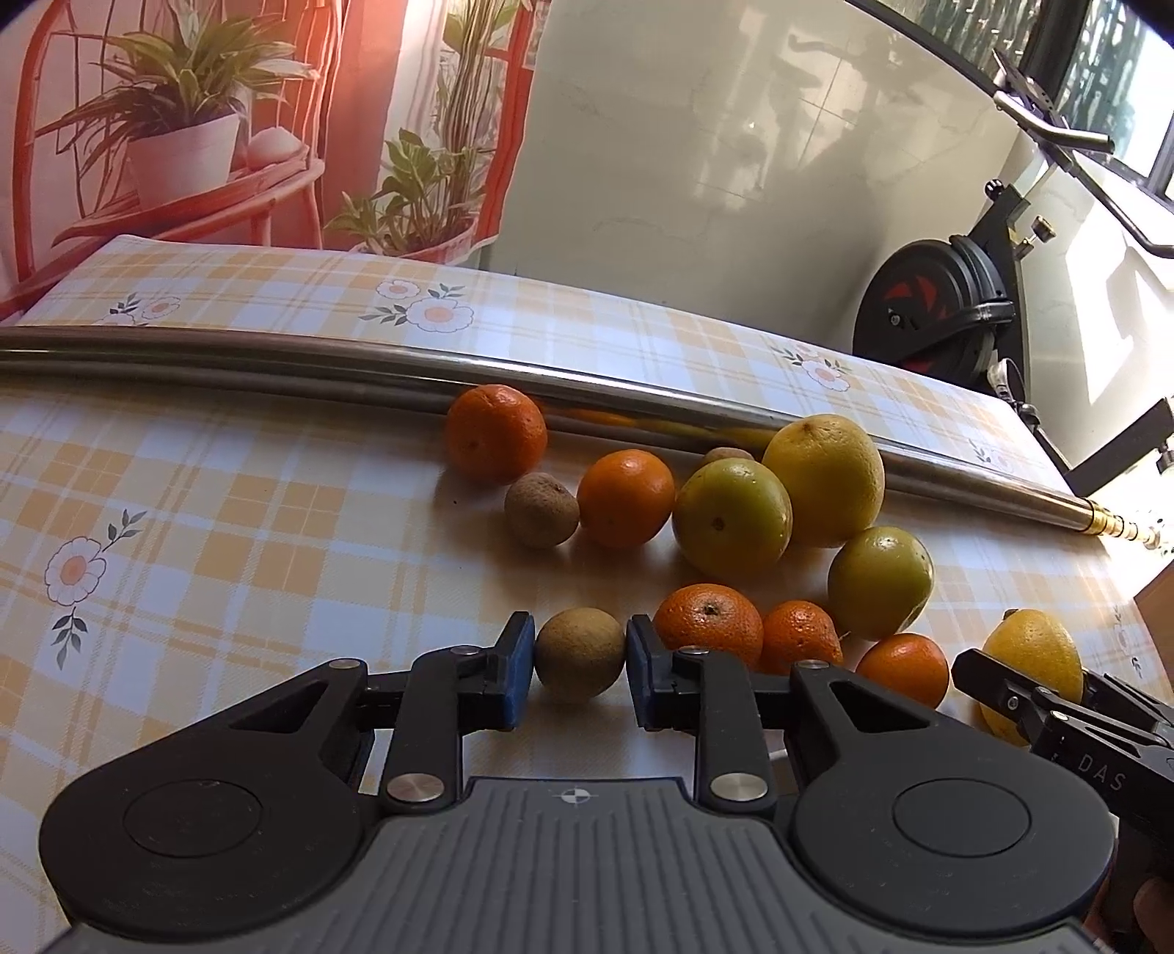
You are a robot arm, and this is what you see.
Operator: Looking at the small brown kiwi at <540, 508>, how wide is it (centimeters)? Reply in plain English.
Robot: About 2.7 centimetres, judging by the image.
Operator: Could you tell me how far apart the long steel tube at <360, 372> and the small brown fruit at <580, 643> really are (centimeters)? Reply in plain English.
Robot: Just about 14.8 centimetres.
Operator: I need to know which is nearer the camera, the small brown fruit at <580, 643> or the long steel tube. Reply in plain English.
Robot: The small brown fruit is nearer.
